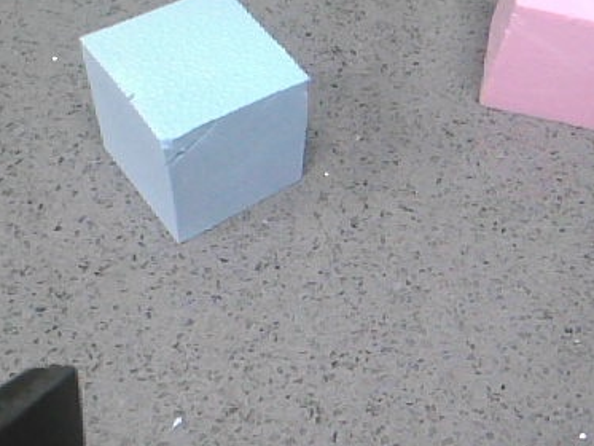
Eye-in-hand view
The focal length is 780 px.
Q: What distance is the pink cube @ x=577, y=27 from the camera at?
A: 31.6 cm or so.
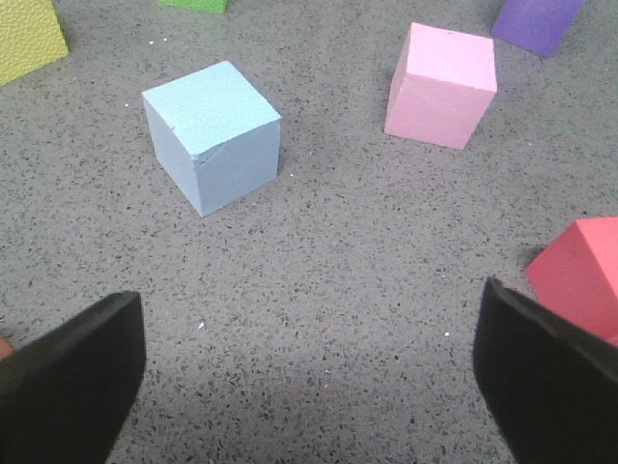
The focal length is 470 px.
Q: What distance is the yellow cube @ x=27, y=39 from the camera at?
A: 34.4 cm or so.
